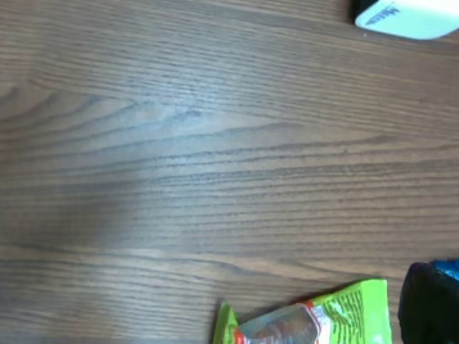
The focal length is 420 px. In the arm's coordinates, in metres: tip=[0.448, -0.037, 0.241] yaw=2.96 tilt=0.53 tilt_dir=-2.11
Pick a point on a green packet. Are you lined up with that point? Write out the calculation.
Green packet: at (328, 331)
Where the gripper would land: (111, 190)
Offset right in the image: about 0.182 m
Offset up in the image: about -0.119 m
Image right, in the arm's axes = (cos(yaw), sin(yaw)) = (cos(2.96), sin(2.96)) = (-0.984, 0.181)
Image up, in the arm's axes = (-sin(yaw), cos(yaw)) = (-0.181, -0.984)
Move = offset right * image right + offset up * image up = 0.182 * (-0.984, 0.181) + (-0.119) * (-0.181, -0.984) = (-0.158, 0.150) m
Target = tip + move = (0.448, -0.037) + (-0.158, 0.150) = (0.290, 0.113) m
Length of the move = sqrt((-0.158)^2 + 0.150^2) = 0.218 m
Lined up (within 0.02 m)? 0.218 >= 0.02, so no
